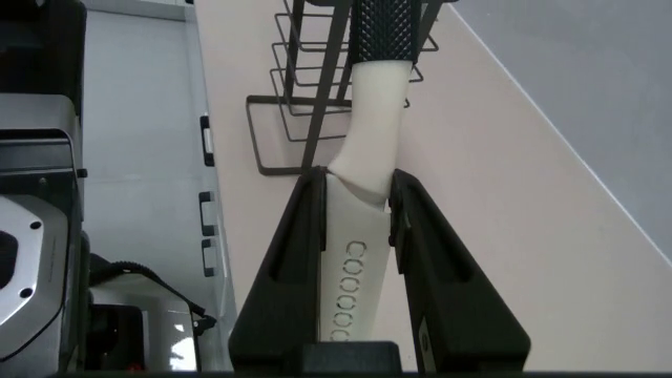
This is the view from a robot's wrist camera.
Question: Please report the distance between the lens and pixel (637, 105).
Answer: 51.0 cm.

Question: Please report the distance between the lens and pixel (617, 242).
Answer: 42.2 cm.

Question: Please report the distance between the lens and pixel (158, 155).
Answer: 126.8 cm.

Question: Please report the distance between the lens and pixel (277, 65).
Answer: 47.1 cm.

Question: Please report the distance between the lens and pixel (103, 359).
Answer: 72.5 cm.

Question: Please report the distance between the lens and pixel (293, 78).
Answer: 41.9 cm.

